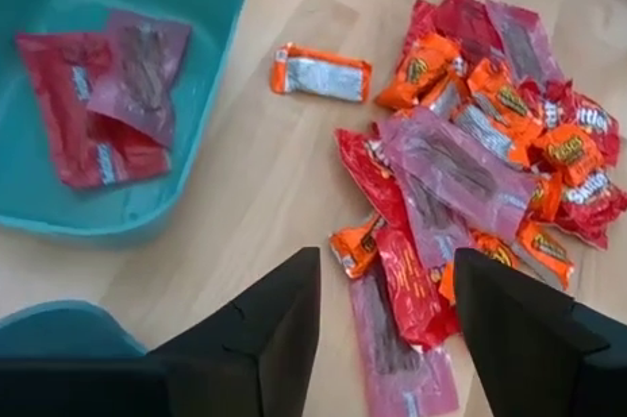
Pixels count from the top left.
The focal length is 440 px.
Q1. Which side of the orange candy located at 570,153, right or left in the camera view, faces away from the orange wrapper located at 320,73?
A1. right

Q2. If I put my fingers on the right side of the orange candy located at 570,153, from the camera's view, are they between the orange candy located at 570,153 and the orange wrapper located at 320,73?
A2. no

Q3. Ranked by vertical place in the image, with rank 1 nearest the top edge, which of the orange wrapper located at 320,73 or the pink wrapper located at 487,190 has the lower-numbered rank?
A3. the orange wrapper

